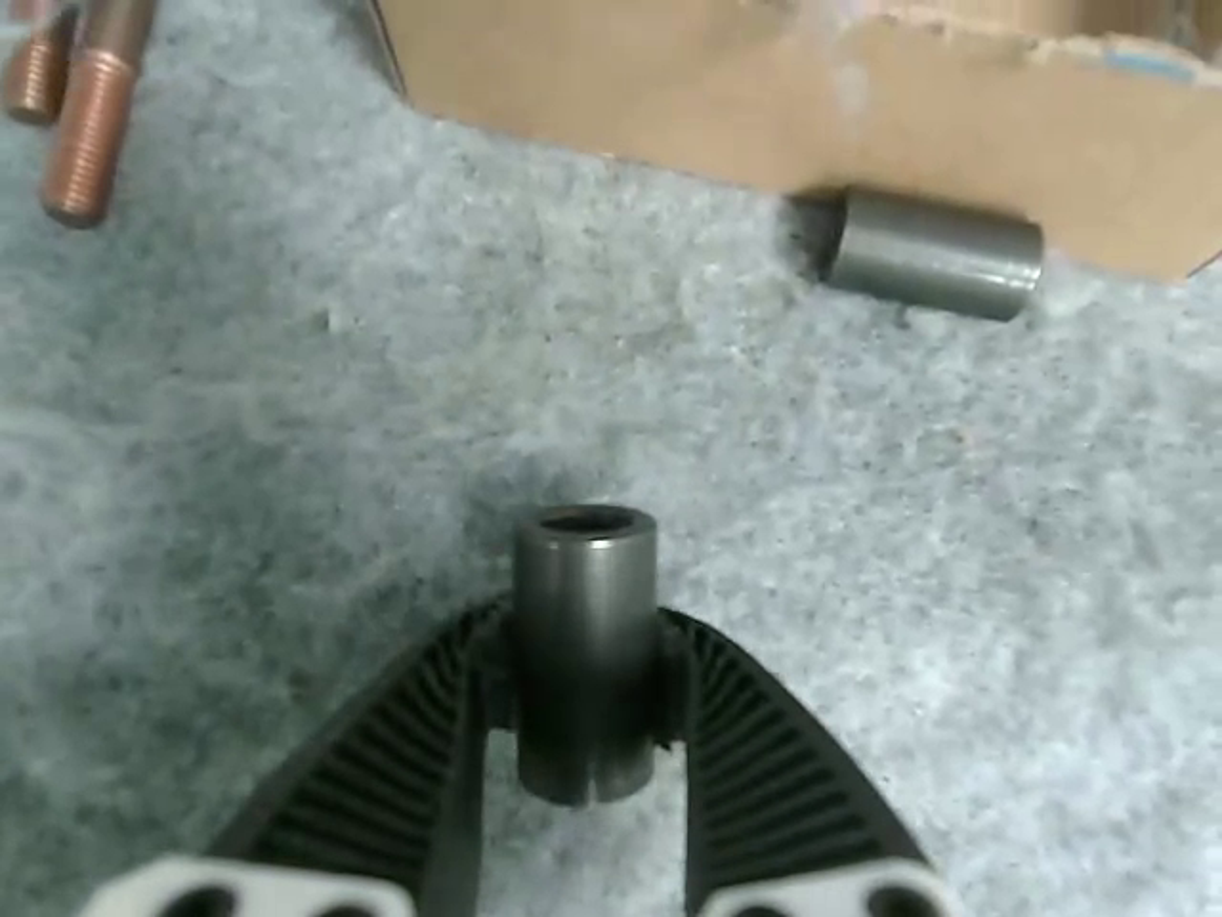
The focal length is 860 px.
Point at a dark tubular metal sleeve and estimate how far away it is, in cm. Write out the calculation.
Location: (587, 621)
Endpoints: (586, 507), (586, 803)
Size in the image = 803 - 507 = 296 px
True size ≈ 3.9 cm
Distance = focal length · true size / size in the image = 860 · 3.9 / 296 = 11.3 cm
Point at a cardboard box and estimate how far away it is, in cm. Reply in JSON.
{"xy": [1062, 113], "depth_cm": 13.2}
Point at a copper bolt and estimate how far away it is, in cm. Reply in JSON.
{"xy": [83, 163], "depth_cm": 15.1}
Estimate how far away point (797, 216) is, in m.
0.167
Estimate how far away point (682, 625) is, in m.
0.121
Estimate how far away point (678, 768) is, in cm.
13.5
